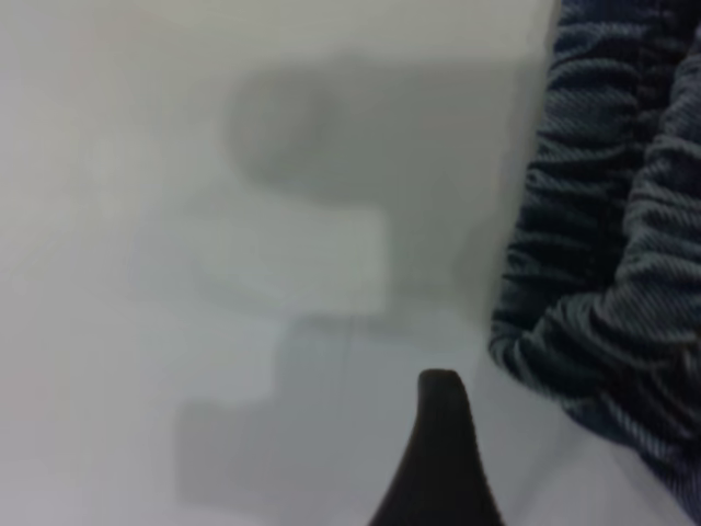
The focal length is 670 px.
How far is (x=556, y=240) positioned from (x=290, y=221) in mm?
54

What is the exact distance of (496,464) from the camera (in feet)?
0.478

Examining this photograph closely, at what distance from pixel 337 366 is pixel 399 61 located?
6.5 centimetres

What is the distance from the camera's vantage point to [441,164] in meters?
0.139

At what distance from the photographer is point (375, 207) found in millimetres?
140

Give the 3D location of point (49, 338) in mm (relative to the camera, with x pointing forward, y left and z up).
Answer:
(148, 67, -15)

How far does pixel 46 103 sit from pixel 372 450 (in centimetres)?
10.1

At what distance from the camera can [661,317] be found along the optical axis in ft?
0.370

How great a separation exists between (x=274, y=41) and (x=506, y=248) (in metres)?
0.064

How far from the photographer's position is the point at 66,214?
0.144 metres

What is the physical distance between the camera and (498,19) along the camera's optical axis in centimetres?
13.5

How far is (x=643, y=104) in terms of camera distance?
0.415ft

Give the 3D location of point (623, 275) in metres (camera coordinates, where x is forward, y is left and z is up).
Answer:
(0.113, -0.044, -0.001)

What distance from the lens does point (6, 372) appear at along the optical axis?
0.150 m

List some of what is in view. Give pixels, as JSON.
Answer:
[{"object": "ruched waistband", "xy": [613, 252]}]
